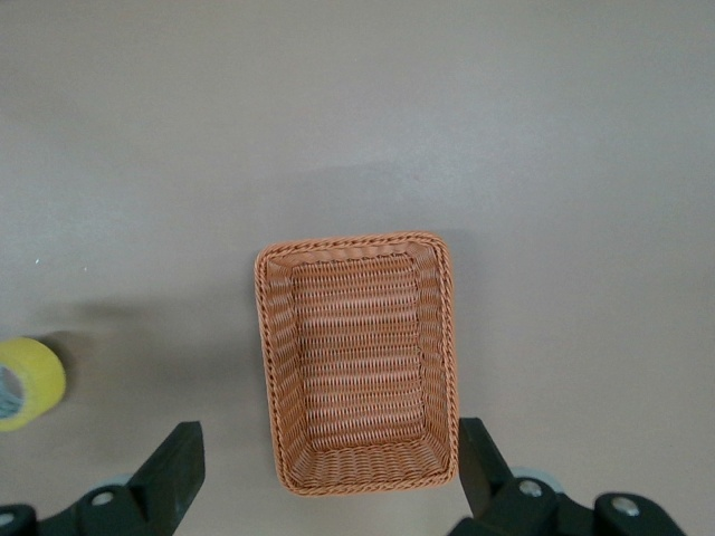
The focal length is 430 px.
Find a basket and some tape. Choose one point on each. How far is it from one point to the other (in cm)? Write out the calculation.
Basket: pixel (355, 307), depth ~ 59.9 cm
Tape: pixel (34, 384), depth ~ 54.0 cm
Offset in the image plane ~ 41.6 cm
Depth offset = 59.9 - 54.0 = 5.9 cm
Total distance = sqrt(offset in the image plane**2 + depth offset**2) = sqrt(41.6**2 + 5.9**2) = 42.0 cm
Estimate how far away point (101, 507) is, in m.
0.099
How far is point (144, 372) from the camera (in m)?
0.614
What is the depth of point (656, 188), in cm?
57.5
